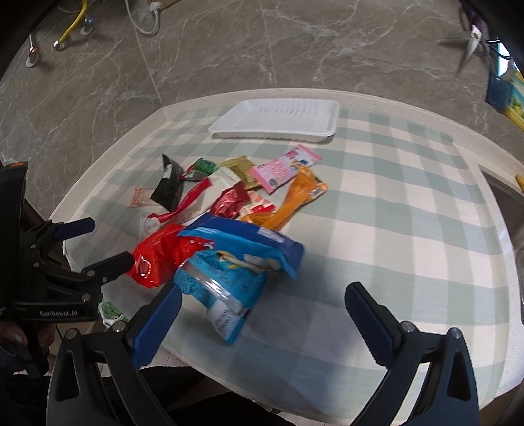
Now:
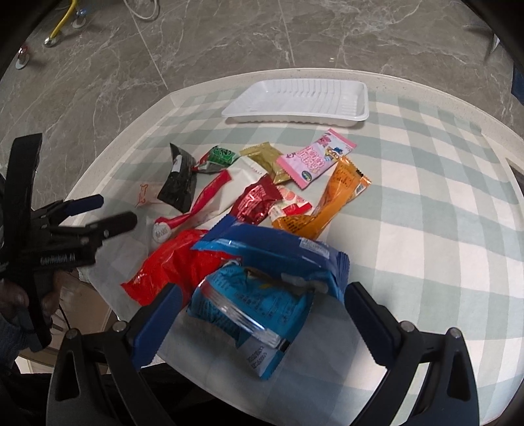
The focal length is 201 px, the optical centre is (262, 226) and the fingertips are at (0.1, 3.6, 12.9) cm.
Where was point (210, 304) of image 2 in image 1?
[188, 277]
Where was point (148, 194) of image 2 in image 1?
[141, 197]
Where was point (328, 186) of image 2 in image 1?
[289, 190]
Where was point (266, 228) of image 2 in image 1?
[234, 220]
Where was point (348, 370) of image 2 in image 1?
[304, 341]
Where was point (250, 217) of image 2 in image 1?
[224, 215]
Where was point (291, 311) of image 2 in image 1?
[250, 282]
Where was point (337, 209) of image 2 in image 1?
[294, 208]
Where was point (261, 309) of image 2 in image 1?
[226, 278]
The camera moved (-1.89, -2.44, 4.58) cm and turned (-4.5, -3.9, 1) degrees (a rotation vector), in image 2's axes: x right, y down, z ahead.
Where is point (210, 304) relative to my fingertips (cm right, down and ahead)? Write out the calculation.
In image 1: (188, 277)
Lens distortion: small
Corrected for the turn = (188, 277) rotated by (4.5, 3.9, -1) degrees = (205, 261)
Disparity in y = 261 - 304 = -43 px
Pixels from centre = 261 - 226 = 35 px
Depth = (focal length * move down - pixels from centre * move ahead) / disparity = (201 * (-2.44) - 35 * 4.58) / (-43) = (-490.44 - 160.3) / (-43) = -650.74 / (-43) = 15.1 cm
Right of the camera: about -4.2 cm
Down from the camera: about 6.4 cm
Offset = (right, down, depth) - fingertips = (-4.2, 6.4, 15.1) - (0.1, 3.6, 12.9) = (-4.3, 2.8, 2.2) cm
Between the fingers? no
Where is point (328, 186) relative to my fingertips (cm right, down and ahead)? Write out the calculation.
In image 1: (289, 190)
Lens distortion: too large to triangulate
Depth: about 19.6 cm
Right of the camera: about 6.8 cm
Down from the camera: about -4.1 cm
Offset = (right, down, depth) - fingertips = (6.8, -4.1, 19.6) - (0.1, 3.6, 12.9) = (6.7, -7.7, 6.7) cm
Between the fingers? no
